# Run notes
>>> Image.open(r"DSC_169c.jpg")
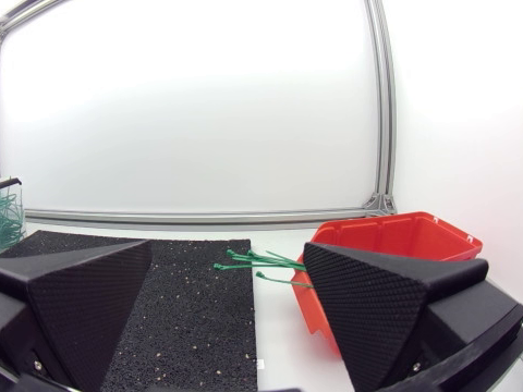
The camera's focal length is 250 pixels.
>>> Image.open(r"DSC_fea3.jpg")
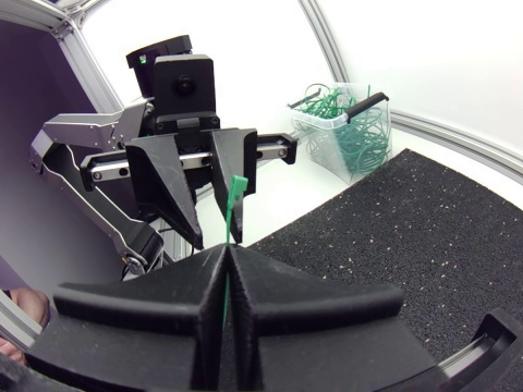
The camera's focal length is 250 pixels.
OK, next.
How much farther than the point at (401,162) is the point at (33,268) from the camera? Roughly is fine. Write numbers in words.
Forty-six centimetres.
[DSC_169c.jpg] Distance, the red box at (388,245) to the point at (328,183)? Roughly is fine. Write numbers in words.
Thirty-two centimetres.
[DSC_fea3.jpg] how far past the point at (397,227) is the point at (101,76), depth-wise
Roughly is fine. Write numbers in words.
Seventeen centimetres.
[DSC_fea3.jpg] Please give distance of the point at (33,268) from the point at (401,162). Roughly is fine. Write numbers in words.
One hundred eighty-two centimetres.
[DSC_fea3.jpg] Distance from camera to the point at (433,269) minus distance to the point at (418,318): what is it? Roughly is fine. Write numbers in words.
Four centimetres.
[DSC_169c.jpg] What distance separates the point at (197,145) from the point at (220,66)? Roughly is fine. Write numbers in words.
Twenty-one centimetres.
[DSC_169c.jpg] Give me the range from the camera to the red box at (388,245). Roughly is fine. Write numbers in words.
Thirty-four centimetres.
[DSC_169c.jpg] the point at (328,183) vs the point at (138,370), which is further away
The point at (328,183).
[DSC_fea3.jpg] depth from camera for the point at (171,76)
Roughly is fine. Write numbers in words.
Fifteen centimetres.
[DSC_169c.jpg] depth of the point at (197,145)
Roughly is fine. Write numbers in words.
Fifty-nine centimetres.
